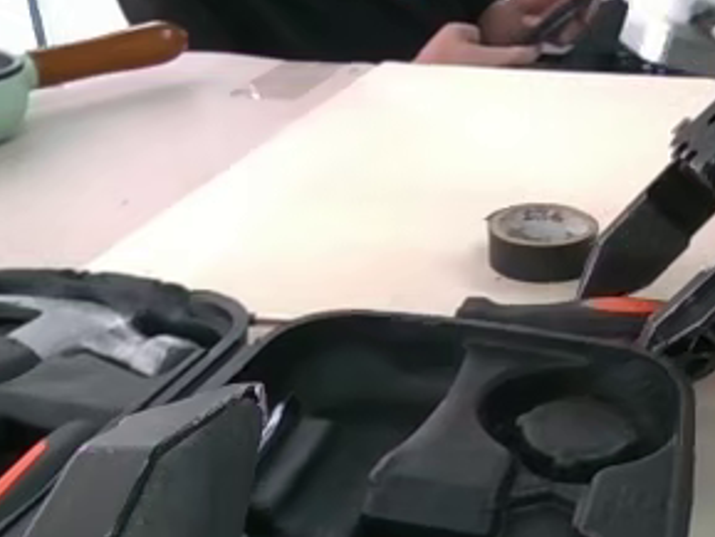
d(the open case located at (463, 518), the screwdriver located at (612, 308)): 13.1 cm.
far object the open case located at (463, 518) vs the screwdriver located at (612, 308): The screwdriver.
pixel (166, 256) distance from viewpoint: 47.3 cm.
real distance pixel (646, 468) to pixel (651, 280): 14.3 cm.
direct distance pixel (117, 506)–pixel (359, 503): 19.6 cm.
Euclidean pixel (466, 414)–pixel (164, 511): 20.6 cm.
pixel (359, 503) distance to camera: 26.3 cm.
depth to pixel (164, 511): 7.8 cm.
